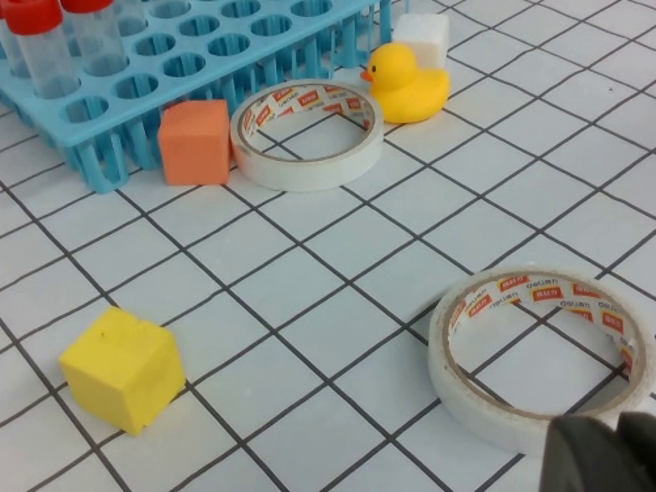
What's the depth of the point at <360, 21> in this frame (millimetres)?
~558 millimetres
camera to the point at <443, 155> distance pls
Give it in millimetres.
~471 millimetres
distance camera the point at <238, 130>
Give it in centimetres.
~47.1 centimetres
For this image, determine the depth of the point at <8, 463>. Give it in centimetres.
~32.4 centimetres
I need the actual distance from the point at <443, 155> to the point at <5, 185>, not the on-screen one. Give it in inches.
~10.2 inches
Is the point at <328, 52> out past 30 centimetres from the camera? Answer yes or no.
Yes
